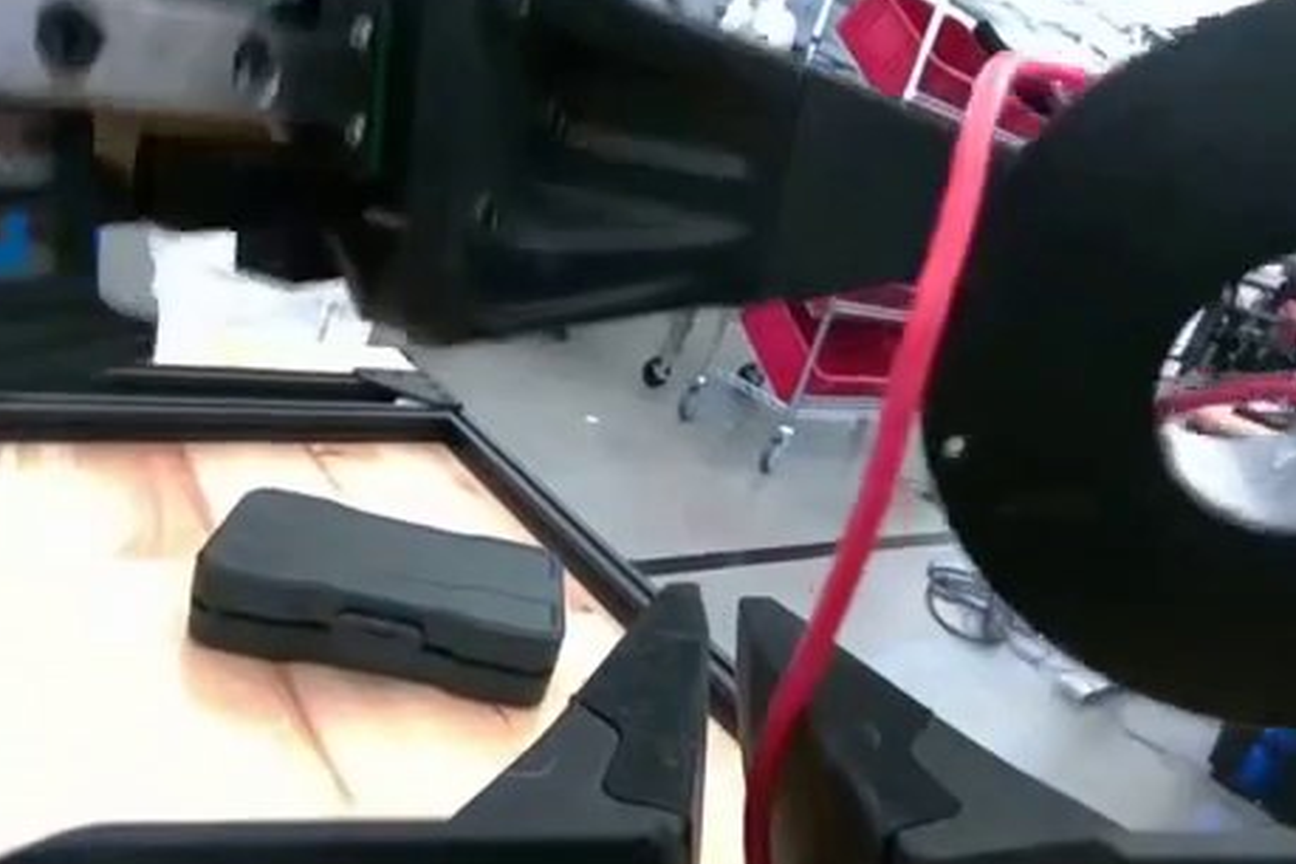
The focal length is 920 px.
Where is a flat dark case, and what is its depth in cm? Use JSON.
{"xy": [379, 588], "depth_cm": 39.1}
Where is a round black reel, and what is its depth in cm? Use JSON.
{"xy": [1085, 498], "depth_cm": 9.3}
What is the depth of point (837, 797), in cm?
6.9
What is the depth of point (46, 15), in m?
0.073
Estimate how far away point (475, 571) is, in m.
0.427
